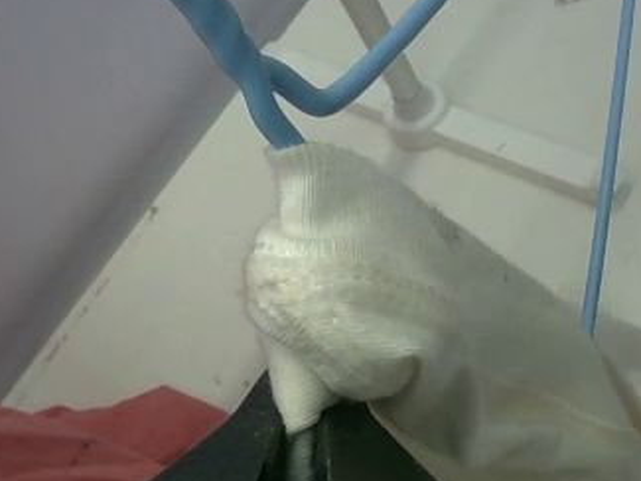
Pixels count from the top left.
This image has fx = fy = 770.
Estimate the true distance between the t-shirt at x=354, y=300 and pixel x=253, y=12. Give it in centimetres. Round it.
About 75 cm, straight-line.
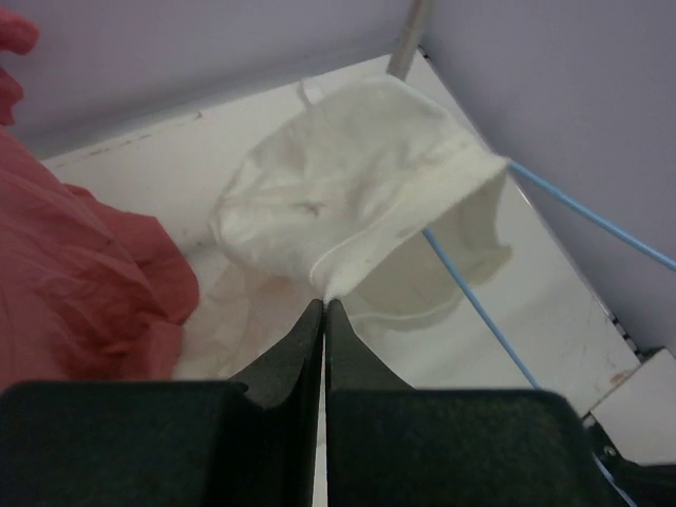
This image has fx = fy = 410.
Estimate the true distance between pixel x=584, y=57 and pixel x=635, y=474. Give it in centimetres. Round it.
About 57 cm, straight-line.
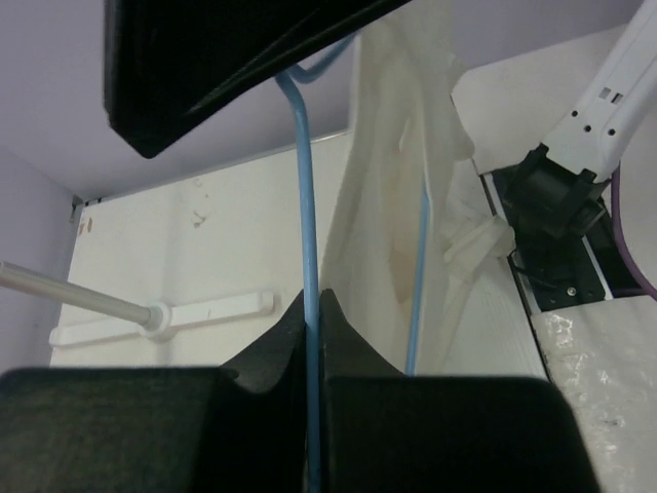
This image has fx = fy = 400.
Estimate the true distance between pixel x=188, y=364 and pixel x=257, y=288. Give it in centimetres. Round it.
About 14 cm, straight-line.
